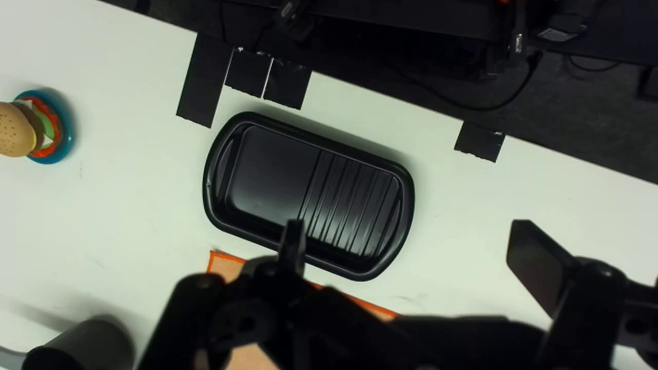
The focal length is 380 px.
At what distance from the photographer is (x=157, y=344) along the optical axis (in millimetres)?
86

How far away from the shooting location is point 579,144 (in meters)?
1.16

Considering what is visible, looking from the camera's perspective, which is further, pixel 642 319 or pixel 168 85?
pixel 168 85

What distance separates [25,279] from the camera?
571 mm

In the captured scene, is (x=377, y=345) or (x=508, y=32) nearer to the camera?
(x=377, y=345)

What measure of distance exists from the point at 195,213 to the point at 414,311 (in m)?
0.32

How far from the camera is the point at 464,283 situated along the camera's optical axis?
0.47 metres

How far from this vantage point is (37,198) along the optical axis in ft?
1.78

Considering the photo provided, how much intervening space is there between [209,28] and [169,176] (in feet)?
2.95

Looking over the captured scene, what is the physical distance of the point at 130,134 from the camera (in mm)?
503

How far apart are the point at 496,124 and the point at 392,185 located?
2.868 ft

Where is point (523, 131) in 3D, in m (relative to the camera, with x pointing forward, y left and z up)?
(1.179, -0.602, 0.173)

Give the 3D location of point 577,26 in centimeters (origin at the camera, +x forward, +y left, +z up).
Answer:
(39.5, -25.8, 16.8)

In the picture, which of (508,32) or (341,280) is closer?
(508,32)

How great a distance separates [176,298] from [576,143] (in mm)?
1339

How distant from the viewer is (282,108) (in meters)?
0.47

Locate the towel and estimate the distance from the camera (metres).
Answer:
(226,265), 0.516 metres

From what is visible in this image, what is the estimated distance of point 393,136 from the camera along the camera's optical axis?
17.84 inches
